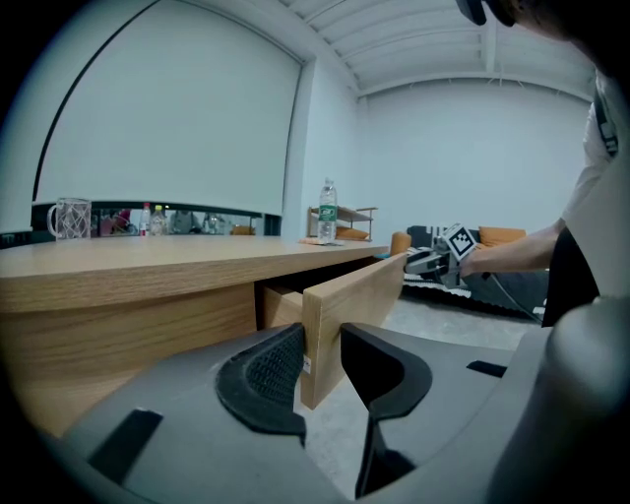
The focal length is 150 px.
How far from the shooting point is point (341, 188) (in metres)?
1.507

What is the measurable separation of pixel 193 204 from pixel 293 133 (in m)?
1.038

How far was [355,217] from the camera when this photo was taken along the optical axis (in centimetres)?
137.0

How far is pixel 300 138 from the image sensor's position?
1093 mm

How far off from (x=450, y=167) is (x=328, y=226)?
1.815m

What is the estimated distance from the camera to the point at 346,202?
162.4cm

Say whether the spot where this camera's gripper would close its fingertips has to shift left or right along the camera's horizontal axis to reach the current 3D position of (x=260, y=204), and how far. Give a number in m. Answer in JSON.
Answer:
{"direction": "left", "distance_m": 0.471}

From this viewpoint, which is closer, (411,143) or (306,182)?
(306,182)

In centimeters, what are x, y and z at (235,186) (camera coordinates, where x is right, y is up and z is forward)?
(-58.7, 45.1, 89.9)

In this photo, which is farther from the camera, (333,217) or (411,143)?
(411,143)

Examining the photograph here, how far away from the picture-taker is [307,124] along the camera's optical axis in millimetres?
1041

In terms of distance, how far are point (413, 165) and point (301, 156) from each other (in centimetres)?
134.0

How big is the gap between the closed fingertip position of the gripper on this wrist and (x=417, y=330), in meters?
0.873

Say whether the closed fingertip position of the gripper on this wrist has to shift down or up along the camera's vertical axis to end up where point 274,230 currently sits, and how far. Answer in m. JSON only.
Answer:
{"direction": "up", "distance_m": 0.242}

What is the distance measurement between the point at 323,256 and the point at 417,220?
1791 millimetres

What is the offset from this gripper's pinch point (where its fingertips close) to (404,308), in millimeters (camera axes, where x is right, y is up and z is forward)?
(587, -355, 839)

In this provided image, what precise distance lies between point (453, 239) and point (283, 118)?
1.558 meters

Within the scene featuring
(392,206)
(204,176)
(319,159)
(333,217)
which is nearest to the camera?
(333,217)

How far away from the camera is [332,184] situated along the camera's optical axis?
50.5 centimetres

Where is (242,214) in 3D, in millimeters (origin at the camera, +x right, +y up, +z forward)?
(-604, 291, 1055)

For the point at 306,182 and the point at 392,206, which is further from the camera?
the point at 392,206

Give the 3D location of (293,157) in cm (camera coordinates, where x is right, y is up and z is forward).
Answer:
(-23.2, 81.6, 114.5)

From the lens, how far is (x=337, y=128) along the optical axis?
1339mm

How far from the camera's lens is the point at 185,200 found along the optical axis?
671mm

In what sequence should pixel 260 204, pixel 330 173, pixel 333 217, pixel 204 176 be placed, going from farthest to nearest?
pixel 330 173
pixel 260 204
pixel 204 176
pixel 333 217

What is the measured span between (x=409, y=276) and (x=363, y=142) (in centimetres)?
188.4

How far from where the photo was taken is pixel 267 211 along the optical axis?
1.122 metres
